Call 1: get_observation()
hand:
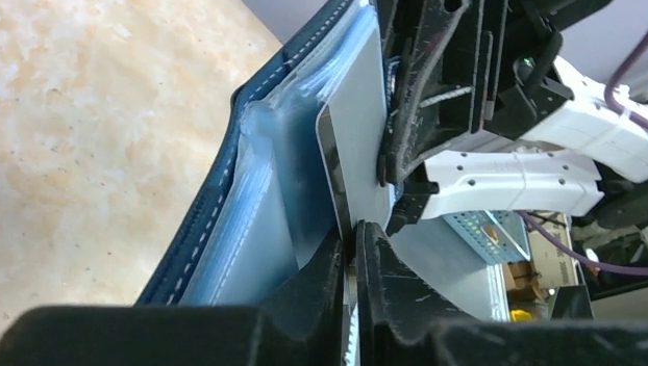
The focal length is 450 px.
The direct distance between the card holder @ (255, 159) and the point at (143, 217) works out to 30.5 cm.
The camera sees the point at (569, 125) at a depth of 35.5 cm.
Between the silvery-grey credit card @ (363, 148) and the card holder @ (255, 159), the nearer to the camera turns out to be the card holder.
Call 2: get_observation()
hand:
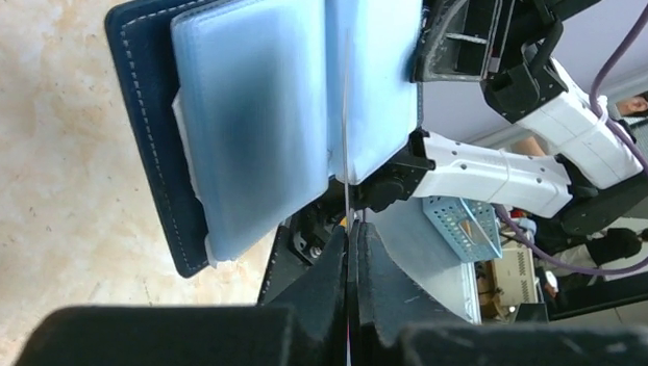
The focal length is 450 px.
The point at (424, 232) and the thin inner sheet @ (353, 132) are 68.1 cm apart.
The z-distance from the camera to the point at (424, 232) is 84.2 cm.
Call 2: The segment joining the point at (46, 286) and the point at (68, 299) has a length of 1.5 cm.
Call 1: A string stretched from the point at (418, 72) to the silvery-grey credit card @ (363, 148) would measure 5.1 cm.
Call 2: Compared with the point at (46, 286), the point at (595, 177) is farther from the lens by 19.6 cm.
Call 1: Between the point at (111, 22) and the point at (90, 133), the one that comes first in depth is the point at (90, 133).
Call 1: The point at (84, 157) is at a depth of 35.9 cm.
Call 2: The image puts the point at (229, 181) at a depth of 14.5 cm.
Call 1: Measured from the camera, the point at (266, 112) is 10.3 cm away.
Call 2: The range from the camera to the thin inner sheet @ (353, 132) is 19.4 cm.
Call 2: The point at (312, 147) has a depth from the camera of 17.5 cm.
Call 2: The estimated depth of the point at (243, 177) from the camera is 14.9 cm.
